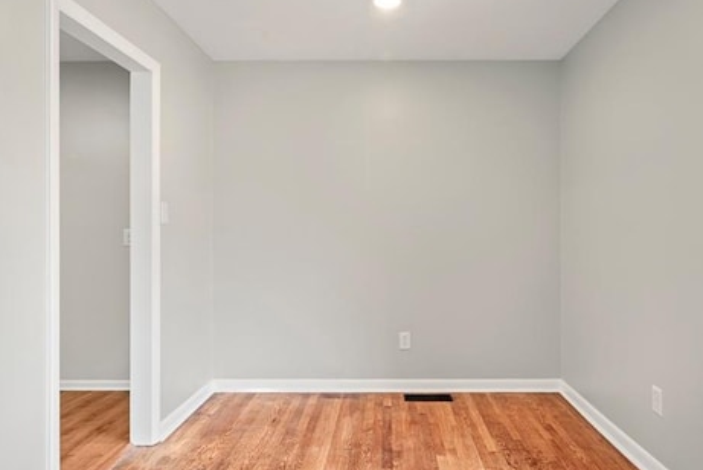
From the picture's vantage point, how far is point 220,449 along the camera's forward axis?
299 centimetres

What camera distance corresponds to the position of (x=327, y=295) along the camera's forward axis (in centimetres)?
406

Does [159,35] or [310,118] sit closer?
[159,35]

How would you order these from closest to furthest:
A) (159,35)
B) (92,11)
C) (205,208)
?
(92,11)
(159,35)
(205,208)

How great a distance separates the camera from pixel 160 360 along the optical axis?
3158 mm

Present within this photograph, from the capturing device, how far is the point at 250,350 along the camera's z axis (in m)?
4.09

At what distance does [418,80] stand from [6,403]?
3.23 metres

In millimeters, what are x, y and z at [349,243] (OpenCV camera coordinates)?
(-6, 64, 4052)

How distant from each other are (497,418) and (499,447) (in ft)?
1.61

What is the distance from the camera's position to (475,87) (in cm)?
398

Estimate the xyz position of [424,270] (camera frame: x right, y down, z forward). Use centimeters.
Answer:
(57, 28, 402)

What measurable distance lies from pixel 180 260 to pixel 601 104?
284 centimetres

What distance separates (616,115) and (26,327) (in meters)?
3.02

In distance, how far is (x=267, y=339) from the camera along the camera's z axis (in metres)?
4.09

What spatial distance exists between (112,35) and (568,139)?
2985 millimetres

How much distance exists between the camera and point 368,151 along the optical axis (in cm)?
403

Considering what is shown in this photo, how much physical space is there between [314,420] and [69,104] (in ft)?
10.1

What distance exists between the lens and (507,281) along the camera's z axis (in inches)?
156

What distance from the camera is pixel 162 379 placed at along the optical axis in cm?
318

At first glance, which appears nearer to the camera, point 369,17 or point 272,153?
point 369,17

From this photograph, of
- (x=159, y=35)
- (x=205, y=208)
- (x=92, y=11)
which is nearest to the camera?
(x=92, y=11)

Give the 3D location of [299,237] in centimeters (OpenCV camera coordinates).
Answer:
(-39, 2, 408)

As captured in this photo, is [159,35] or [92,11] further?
[159,35]
